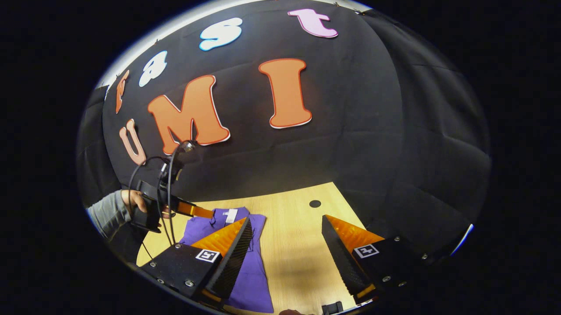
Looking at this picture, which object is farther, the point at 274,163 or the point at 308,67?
the point at 274,163

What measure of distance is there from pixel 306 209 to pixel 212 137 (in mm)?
519

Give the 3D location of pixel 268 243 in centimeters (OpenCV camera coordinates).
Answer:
(-4.7, 33.9, 43.2)

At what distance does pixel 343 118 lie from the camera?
50.6cm

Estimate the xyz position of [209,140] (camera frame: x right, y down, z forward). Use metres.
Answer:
(-0.279, -0.091, 0.491)

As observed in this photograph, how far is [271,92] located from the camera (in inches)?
16.62

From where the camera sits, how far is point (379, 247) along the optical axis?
2.37 inches

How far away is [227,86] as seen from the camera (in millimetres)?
388

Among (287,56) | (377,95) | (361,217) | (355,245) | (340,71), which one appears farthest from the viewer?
(361,217)

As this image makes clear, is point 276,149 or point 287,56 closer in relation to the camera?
point 287,56

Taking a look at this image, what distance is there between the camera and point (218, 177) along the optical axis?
619mm

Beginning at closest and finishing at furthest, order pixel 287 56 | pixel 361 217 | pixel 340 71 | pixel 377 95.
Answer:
pixel 287 56 < pixel 340 71 < pixel 377 95 < pixel 361 217

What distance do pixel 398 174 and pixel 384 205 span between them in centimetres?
28.8

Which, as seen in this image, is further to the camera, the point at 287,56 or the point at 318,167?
the point at 318,167

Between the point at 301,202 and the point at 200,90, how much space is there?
68.5cm

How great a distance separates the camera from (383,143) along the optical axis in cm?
57.0

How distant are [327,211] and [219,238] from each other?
54.0cm

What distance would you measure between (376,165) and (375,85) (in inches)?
18.03

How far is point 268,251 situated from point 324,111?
1.995ft

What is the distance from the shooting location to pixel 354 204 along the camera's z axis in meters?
0.79

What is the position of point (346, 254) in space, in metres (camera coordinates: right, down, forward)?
(0.045, 0.073, 0.069)

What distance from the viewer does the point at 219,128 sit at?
18.46 inches

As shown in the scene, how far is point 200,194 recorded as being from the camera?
681mm
